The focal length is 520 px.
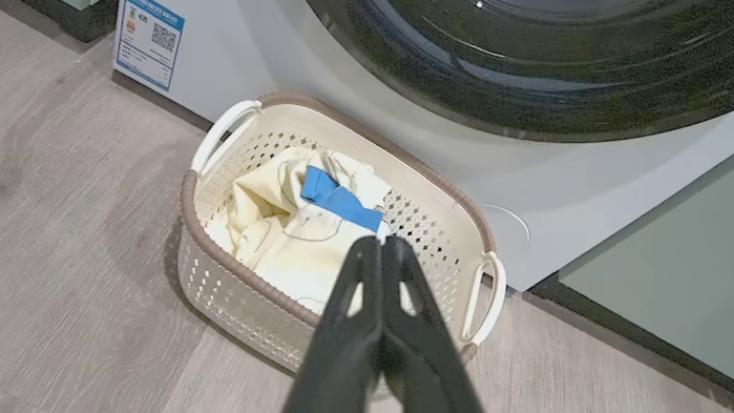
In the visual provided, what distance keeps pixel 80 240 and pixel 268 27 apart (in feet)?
0.919

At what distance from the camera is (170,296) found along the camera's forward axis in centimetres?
51.7

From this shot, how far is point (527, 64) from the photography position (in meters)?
0.429

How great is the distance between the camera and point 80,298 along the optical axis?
48.1 centimetres

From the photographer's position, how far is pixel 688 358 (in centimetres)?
73.1

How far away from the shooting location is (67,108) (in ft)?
1.944

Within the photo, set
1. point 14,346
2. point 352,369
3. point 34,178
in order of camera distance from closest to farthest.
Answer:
point 352,369
point 14,346
point 34,178

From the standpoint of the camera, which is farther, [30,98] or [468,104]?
[30,98]

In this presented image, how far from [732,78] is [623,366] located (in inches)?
20.18

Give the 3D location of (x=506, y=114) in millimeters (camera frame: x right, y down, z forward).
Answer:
(126, -83, 456)

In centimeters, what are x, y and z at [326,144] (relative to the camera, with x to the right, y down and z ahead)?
(-4.5, -6.7, 56.3)

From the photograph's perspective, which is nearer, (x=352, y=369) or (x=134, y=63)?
(x=352, y=369)

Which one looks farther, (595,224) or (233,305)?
(595,224)

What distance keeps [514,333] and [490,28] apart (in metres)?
0.423

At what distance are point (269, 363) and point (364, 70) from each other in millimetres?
307

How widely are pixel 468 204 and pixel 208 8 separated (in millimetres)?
338

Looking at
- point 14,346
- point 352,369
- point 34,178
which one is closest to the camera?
point 352,369

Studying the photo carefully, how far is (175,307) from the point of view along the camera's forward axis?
1.685 feet

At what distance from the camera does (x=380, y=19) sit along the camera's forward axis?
16.99 inches

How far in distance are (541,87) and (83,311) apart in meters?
0.457

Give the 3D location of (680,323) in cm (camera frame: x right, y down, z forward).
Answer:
(40.9, 15.3, 65.8)

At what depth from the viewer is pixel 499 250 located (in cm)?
64.6

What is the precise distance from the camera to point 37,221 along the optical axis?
0.508 metres
